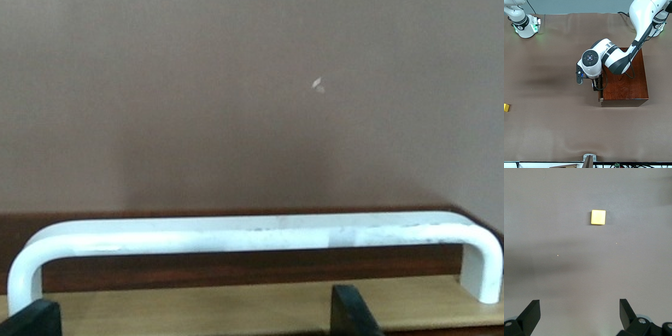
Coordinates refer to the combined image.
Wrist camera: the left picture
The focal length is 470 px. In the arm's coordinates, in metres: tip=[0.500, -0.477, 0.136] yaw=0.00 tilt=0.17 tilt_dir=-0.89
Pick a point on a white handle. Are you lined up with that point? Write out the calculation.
White handle: at (257, 236)
Where the gripper would land: (193, 310)
Error right in the image ≈ 0.021 m
Error up in the image ≈ 0.031 m
Image right, in the arm's axes = (cos(yaw), sin(yaw)) = (cos(0.00), sin(0.00)) = (1.000, 0.000)
Image up, in the arm's axes = (-sin(yaw), cos(yaw)) = (0.000, 1.000)
Move = error right · image right + error up · image up = 0.021 · (1.000, 0.000) + 0.031 · (0.000, 1.000) = (0.021, 0.031) m
Target = tip + move = (0.500, -0.477) + (0.021, 0.031) = (0.521, -0.446) m
Length of the move = √(0.021² + 0.031²) = 0.037 m
Lined up (within 0.02 m)? 0.037 ≥ 0.02, so no
